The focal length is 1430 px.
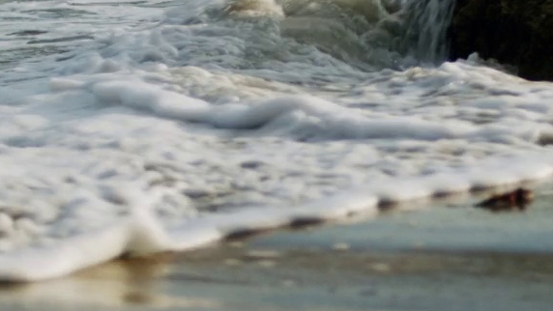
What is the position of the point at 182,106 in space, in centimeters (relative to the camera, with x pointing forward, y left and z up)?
(559, 37, 19)

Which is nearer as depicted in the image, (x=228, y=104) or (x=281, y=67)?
(x=228, y=104)

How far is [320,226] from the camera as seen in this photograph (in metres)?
3.66

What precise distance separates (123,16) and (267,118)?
4.09 m

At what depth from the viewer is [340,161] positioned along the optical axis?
4.48m

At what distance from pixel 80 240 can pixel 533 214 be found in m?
1.18

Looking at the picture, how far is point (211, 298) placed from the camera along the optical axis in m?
2.88

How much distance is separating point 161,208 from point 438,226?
0.76m

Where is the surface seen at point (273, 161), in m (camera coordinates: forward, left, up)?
(4.50, 0.01, -0.02)

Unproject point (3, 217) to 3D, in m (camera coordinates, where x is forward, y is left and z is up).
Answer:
(3.64, 0.70, -0.16)

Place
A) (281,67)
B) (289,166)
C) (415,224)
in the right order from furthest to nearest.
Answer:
(281,67) → (289,166) → (415,224)

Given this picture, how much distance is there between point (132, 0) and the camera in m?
10.1

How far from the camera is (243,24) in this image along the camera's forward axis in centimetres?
786

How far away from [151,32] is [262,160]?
3.27 meters

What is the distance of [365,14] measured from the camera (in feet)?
26.7

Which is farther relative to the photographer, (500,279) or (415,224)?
(415,224)

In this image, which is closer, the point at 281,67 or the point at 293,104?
the point at 293,104

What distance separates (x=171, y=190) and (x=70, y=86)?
8.10ft

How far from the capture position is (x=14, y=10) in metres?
9.72

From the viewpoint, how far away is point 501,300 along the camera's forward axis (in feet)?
9.15

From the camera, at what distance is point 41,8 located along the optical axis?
9.77m

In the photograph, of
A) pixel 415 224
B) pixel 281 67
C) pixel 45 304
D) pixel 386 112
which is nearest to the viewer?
pixel 45 304

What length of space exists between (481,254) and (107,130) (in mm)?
2145
